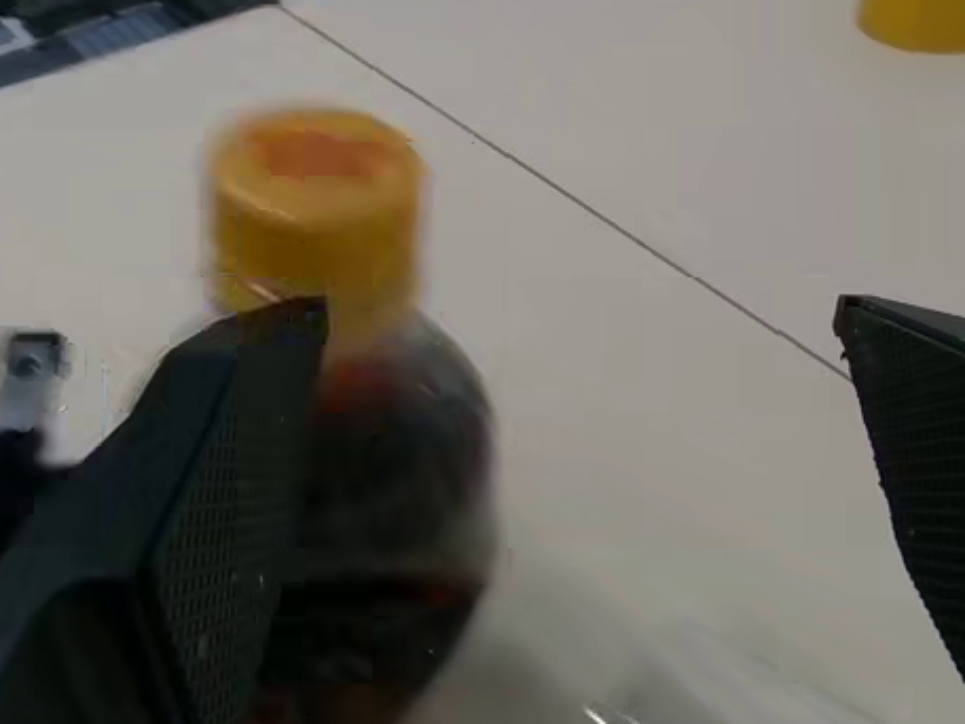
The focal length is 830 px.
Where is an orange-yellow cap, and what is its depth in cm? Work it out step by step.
Pixel: (318, 189)
Edges: (212, 229), (415, 229)
Span in pixels = 415 - 212 = 203 px
Actual span ≈ 2.6 cm
Distance = focal length * actual span / span in pixels = 830 * 2.6 / 203 = 10.6 cm
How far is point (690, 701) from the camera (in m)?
0.206
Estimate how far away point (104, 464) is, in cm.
6.3
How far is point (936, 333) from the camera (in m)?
0.083
